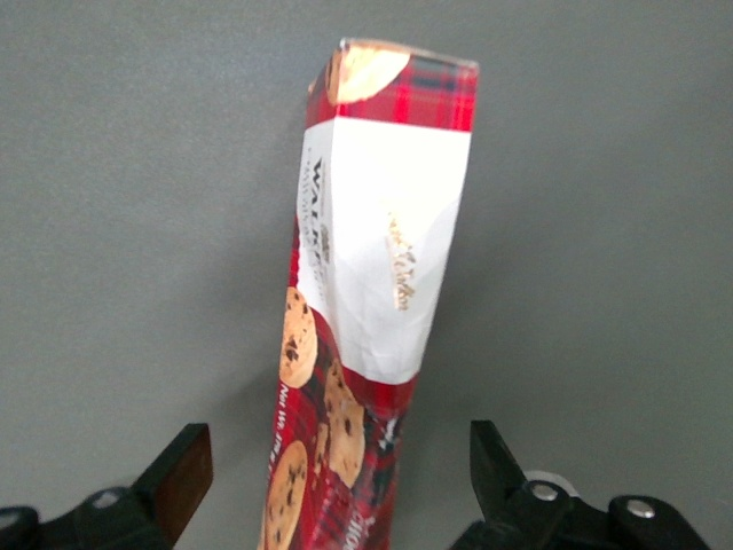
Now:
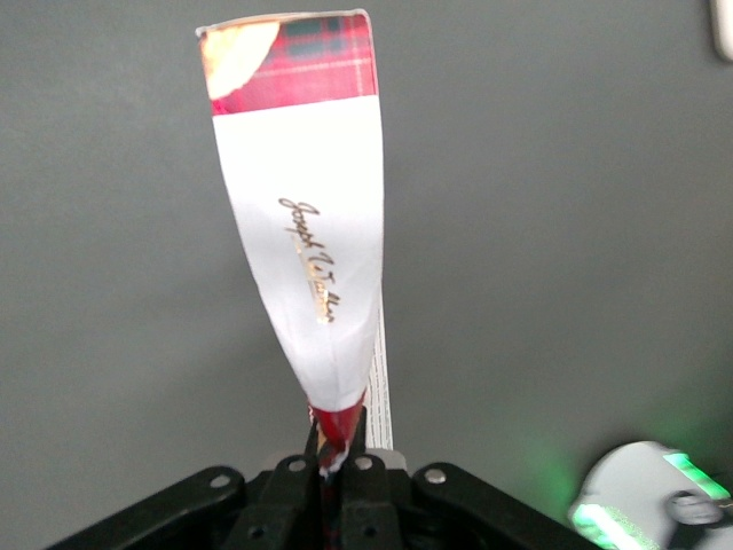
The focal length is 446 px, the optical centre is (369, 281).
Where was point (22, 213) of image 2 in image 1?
out of view
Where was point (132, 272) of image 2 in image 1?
[78, 193]
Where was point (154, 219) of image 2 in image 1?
[89, 67]
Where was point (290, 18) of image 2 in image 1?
moved
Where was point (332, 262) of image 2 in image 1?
moved
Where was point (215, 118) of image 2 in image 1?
moved
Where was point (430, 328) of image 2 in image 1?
[690, 213]
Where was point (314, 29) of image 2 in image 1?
moved
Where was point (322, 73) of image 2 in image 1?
moved
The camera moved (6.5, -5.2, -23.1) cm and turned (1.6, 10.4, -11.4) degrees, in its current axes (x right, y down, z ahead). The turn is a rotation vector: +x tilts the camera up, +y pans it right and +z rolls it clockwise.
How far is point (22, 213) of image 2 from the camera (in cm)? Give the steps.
In image 1: out of view, so can't triangulate
Estimated depth ≈ 36.3 cm
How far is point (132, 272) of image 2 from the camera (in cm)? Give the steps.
In image 1: (78, 193)
Lens distortion: small
Corrected for the turn = (78, 193) rotated by (-1.6, -10.4, 11.4) degrees = (-24, 122)
Parallax in x = -24 - 132 = -156 px
Pixels from centre = -24 - 369 = -393 px
Depth = (focal length × move right - pixels from centre × move ahead) / parallax = (446 × 6.5 - (-393) × (-23.1)) / (-156) = (2899 - 9078.3) / (-156) = -6179.3 / (-156) = 39.6 cm
